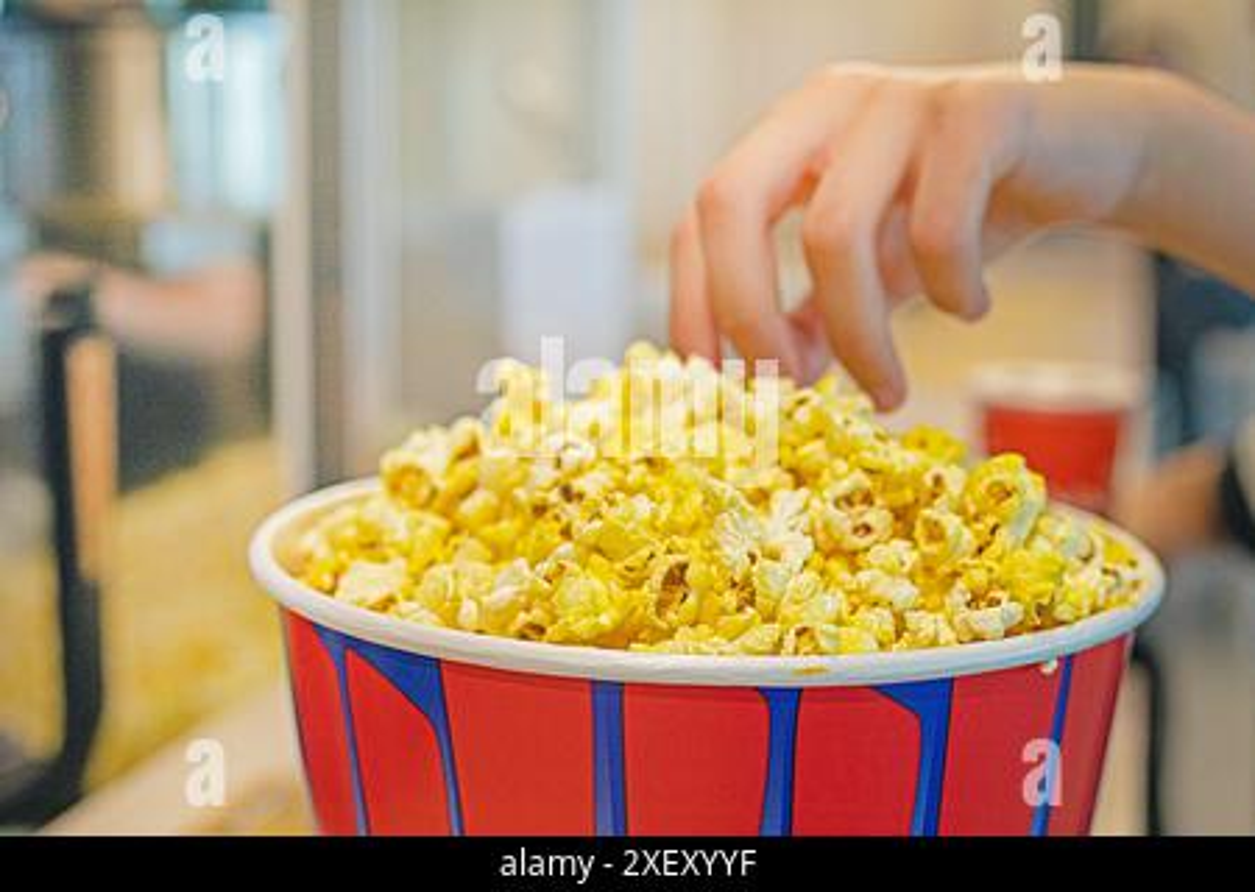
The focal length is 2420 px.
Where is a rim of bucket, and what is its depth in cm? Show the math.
Location: (676, 664)
Edge pixels: (257, 581), (1128, 631)
Span in pixels = √((1128 - 257)² + (631 - 581)²) = 872 px
Actual span ≈ 17.8 cm
Distance = focal length × actual span / span in pixels = 2420 × 17.8 / 872 = 49.4 cm
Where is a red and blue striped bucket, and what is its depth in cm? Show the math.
Location: (687, 726)
Edge pixels: (302, 709), (1105, 742)
Span in pixels = √((1105 - 302)² + (742 - 709)²) = 804 px
Actual span ≈ 16.8 cm
Distance = focal length × actual span / span in pixels = 2420 × 16.8 / 804 = 50.6 cm
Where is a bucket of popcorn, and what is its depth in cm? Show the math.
Location: (704, 625)
Edge pixels: (277, 600), (1130, 634)
Span in pixels = √((1130 - 277)² + (634 - 600)²) = 854 px
Actual span ≈ 18.3 cm
Distance = focal length × actual span / span in pixels = 2420 × 18.3 / 854 = 51.9 cm
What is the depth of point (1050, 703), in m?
0.522
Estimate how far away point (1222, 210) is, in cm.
67.2
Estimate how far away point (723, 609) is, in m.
0.510
